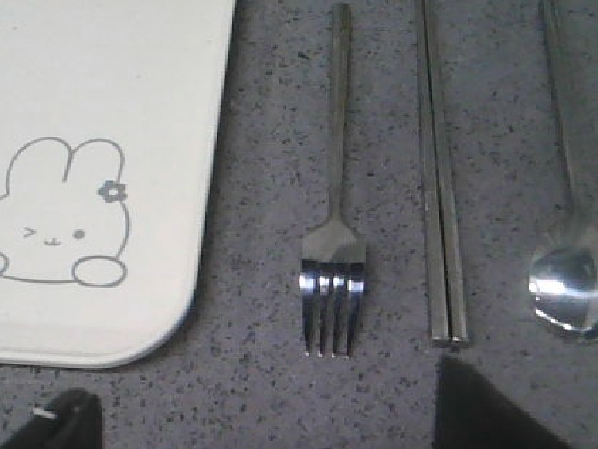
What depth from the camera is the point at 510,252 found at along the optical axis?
0.28 meters

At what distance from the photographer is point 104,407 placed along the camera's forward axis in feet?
0.78

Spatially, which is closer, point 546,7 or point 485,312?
point 485,312

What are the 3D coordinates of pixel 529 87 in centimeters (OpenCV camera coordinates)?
(10.3, -6.2, 32.4)

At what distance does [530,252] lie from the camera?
0.909 feet

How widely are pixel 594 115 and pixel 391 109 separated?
87 mm

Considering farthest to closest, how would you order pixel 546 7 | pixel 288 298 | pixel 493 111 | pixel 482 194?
1. pixel 546 7
2. pixel 493 111
3. pixel 482 194
4. pixel 288 298

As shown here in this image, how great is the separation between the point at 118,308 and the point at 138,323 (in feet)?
0.03

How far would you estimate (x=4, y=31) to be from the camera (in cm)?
33.3

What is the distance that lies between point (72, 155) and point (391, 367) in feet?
0.52

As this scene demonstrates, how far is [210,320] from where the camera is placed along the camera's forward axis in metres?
0.26

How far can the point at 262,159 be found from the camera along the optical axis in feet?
0.98

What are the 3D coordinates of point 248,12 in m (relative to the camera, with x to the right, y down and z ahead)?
(-0.025, -0.105, 0.347)

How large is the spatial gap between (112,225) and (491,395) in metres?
0.20

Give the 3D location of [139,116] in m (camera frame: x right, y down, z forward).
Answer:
(-0.070, -0.048, 0.306)

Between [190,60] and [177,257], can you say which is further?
[190,60]

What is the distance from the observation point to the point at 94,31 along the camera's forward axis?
334mm

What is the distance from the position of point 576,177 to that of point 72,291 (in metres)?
0.20

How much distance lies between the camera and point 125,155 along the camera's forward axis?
0.29 m

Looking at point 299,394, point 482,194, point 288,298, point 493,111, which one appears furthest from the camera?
point 493,111

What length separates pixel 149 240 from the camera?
0.893 feet

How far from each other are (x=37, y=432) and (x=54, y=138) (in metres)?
0.23

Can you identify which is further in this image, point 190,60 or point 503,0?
point 503,0
